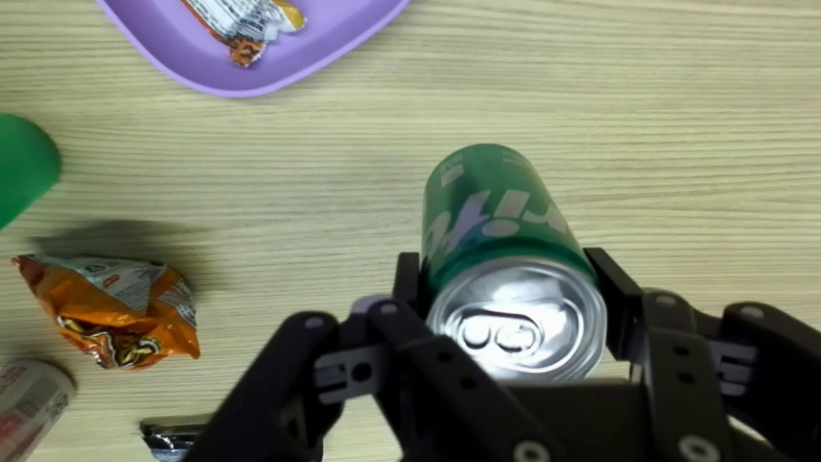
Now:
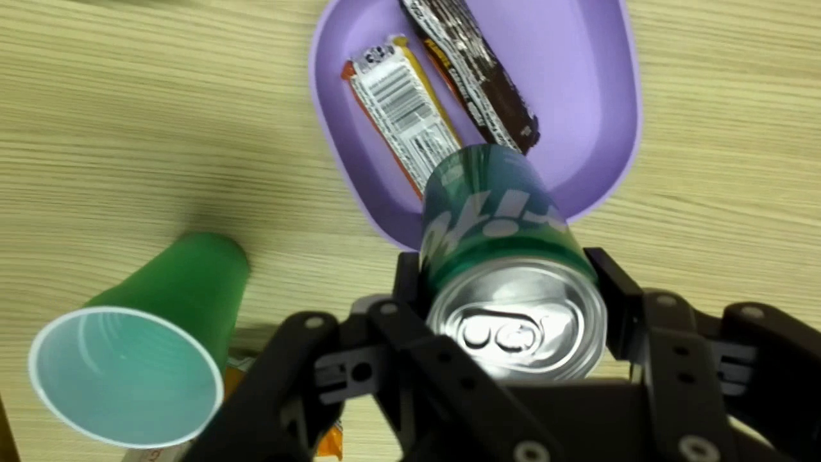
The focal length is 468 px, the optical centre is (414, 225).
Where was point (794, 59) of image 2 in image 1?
out of view
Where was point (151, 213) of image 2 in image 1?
out of view
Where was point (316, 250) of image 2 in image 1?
[125, 120]
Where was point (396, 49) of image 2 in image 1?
out of view
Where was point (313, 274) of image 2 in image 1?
[132, 151]
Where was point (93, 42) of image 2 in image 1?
out of view
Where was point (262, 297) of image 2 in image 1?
[84, 188]
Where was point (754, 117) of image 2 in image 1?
out of view
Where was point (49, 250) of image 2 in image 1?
out of view
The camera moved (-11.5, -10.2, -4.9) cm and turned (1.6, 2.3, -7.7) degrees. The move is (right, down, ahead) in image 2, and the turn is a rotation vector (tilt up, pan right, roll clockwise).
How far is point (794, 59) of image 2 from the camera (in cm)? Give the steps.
Same point in image 1: out of view, so can't triangulate
Depth ≈ 30.5 cm
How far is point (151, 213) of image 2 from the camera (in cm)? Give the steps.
Same point in image 1: out of view, so can't triangulate
Depth ≈ 32.5 cm
